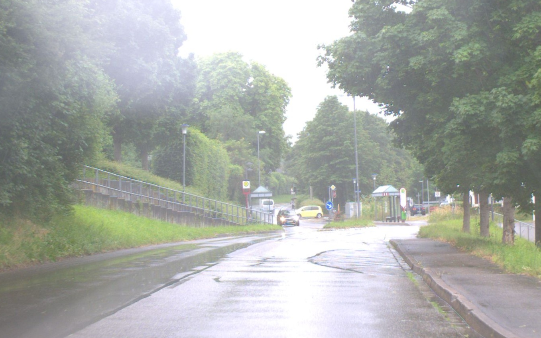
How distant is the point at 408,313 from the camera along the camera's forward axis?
1463cm

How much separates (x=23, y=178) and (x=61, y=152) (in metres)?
2.55

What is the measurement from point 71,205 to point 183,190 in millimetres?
34932

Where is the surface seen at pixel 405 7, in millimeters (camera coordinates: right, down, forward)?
(3524, -4196, 35662)

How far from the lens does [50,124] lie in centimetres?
2810

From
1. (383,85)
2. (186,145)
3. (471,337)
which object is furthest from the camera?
(186,145)

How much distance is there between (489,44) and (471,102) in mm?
1389

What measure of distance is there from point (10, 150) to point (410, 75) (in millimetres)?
9569

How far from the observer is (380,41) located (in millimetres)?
31671

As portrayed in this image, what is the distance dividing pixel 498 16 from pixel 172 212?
86.6 feet

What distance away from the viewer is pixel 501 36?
32.9 m

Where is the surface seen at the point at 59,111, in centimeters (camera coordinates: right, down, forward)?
(-448, -121, 2899)

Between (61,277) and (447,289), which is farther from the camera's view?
(61,277)

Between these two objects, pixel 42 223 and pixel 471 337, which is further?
pixel 42 223

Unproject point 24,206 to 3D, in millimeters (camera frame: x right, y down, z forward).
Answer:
(-5495, 830, 30478)

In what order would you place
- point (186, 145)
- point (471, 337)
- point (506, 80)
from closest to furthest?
point (471, 337) → point (506, 80) → point (186, 145)

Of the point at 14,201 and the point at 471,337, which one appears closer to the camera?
the point at 471,337

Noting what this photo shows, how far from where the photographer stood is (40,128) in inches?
1104

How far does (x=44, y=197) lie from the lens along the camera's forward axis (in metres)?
31.2

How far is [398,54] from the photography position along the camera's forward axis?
3113 centimetres

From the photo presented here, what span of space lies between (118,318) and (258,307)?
195 centimetres

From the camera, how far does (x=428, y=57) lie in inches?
1196

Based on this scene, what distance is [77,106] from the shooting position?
29120mm
